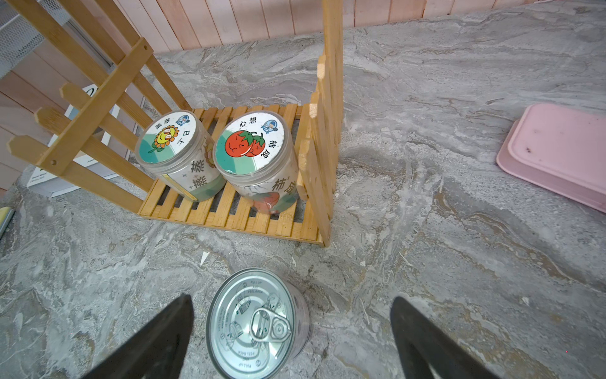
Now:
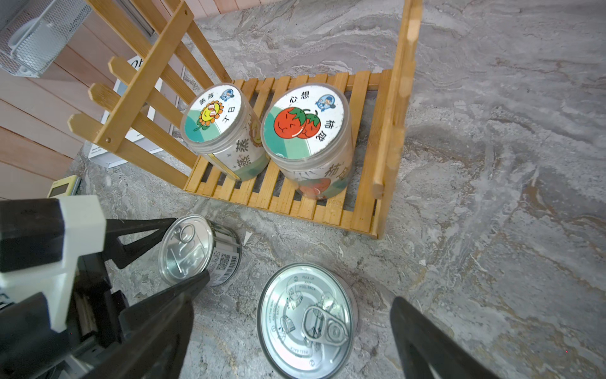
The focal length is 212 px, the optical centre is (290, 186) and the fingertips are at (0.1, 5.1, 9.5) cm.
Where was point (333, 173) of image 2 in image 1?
[280, 187]
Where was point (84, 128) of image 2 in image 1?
[26, 150]
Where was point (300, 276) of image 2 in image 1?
[248, 282]
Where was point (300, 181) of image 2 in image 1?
[251, 196]
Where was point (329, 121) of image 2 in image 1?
[272, 141]
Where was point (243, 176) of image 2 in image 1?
[200, 196]
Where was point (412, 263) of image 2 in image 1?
[355, 265]
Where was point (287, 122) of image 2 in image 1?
[237, 143]
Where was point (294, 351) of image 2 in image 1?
[241, 354]
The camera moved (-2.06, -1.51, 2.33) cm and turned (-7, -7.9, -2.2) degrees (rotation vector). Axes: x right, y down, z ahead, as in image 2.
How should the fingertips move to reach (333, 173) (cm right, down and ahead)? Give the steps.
Same point in image 1: (280, 187)
Lens distortion: small
Without the rotation = (280, 187) rotated by (7, 7.9, 2.2) degrees = (310, 161)
Disparity in x = 310 − 333 = -23 px
Pixels from centre = 310 − 290 = 20 px
Depth = (focal length × move right − pixels from centre × move ahead) ÷ disparity = (212 × (-2.06) − 20 × 2.33) ÷ (-23) = (-436.72 − 46.6) ÷ (-23) = -483.32 ÷ (-23) = 21.0 cm
Right of the camera = (x − centre x) × depth ÷ focal length = (333 − 290) × 21.0 ÷ 212 = 4.3 cm
Down from the camera = (y − centre y) × depth ÷ focal length = (173 − 186) × 21.0 ÷ 212 = -1.3 cm
Offset = (right, down, depth) − fingertips = (4.3, -1.3, 21.0) − (0.1, 5.1, 9.5) = (4.2, -6.4, 11.5) cm
If I closed now, would that point be between the fingertips? no
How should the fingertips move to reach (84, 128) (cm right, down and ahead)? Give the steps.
Same point in image 1: (26, 150)
Lens distortion: small
Without the rotation = (26, 150) rotated by (7, 7.9, 2.2) degrees = (86, 121)
Disparity in y = 121 − 128 = -7 px, too small to triangulate
Estimated depth ≈ 21.7 cm
Right of the camera ≈ -21.2 cm
Down from the camera ≈ -5.6 cm
Offset = (right, down, depth) − fingertips = (-21.2, -5.6, 21.7) − (0.1, 5.1, 9.5) = (-21.3, -10.7, 12.2) cm
If I closed now, would that point be between the fingertips? no
